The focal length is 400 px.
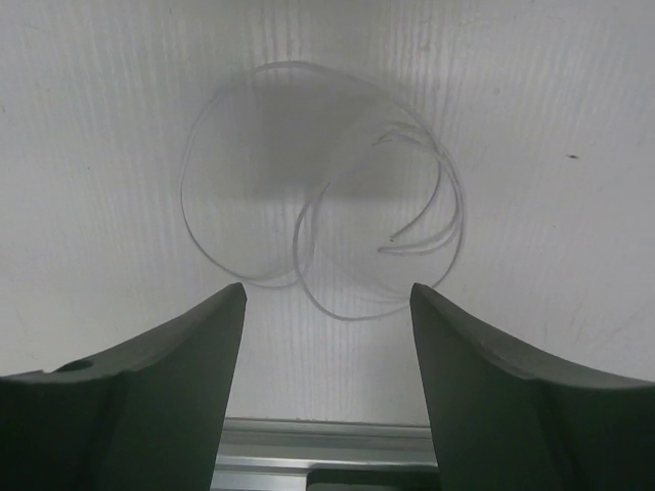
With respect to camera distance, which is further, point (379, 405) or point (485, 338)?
point (379, 405)

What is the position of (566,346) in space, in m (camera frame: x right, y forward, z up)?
(0.136, 0.226, -0.055)

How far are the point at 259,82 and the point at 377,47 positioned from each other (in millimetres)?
50

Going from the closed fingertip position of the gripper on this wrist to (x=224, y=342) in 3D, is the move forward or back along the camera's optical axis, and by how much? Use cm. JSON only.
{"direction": "back", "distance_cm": 3.2}

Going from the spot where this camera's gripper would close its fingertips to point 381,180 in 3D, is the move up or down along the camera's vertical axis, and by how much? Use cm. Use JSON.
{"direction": "up", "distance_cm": 5.0}

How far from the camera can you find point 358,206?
0.623 feet

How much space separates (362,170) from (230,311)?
9.1cm

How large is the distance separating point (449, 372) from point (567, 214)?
0.433 feet

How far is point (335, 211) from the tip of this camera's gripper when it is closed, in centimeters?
5.6

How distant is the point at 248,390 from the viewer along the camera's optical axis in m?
0.249

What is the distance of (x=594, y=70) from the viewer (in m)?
0.160

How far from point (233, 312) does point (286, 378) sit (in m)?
0.128

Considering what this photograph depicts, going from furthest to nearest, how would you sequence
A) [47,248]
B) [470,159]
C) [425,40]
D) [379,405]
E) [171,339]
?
[379,405] → [47,248] → [470,159] → [425,40] → [171,339]

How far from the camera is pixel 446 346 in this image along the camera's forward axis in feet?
0.333

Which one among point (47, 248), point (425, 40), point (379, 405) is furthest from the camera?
point (379, 405)

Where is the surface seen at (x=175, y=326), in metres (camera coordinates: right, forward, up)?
(-0.039, 0.101, -0.019)

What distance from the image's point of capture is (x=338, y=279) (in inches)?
8.23

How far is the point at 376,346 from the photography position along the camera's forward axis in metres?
0.229

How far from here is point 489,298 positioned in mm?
212

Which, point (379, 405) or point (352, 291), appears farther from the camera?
point (379, 405)

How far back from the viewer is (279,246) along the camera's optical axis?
20.1cm

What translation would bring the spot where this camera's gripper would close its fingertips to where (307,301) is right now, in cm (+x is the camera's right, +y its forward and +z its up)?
(-1.0, 6.7, -1.0)

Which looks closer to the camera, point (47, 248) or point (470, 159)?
point (470, 159)

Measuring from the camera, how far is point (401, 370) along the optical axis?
0.238 meters

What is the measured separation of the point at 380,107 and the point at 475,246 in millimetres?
83

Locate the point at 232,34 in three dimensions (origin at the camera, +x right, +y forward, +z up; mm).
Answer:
(-38, 158, 86)

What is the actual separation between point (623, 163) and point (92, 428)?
0.705 ft
